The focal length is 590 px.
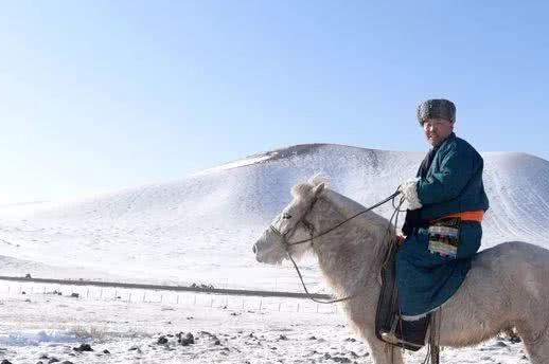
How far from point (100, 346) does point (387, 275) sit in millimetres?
9248

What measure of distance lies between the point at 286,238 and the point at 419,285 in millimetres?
1768

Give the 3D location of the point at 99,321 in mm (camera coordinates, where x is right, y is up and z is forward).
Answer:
(-6296, -5028, 21183)

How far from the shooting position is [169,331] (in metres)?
18.7

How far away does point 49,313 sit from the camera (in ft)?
76.5

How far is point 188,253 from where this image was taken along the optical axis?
7843cm

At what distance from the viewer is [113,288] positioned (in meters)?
38.2

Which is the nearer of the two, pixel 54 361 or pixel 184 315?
pixel 54 361

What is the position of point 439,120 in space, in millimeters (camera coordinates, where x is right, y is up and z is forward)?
(2001, 749, 7052)

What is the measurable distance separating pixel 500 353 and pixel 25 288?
31319 mm

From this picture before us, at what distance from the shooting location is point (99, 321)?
69.5 ft

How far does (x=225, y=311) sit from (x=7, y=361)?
17.6 metres

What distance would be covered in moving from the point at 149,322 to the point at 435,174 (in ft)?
57.4

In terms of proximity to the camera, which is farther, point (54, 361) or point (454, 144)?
point (54, 361)

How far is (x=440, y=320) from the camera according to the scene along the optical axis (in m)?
6.47

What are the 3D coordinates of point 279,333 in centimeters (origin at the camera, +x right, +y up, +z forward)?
(15, -464, 1763)

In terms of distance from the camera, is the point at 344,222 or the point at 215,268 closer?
the point at 344,222

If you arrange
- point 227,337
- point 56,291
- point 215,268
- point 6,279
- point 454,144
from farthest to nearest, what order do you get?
point 215,268
point 6,279
point 56,291
point 227,337
point 454,144

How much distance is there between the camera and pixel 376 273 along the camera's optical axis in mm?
6953

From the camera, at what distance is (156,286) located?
39.9 meters

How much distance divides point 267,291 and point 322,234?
3385 centimetres

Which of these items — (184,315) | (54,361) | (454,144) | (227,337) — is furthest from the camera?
(184,315)

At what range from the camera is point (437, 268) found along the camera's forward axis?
649 centimetres
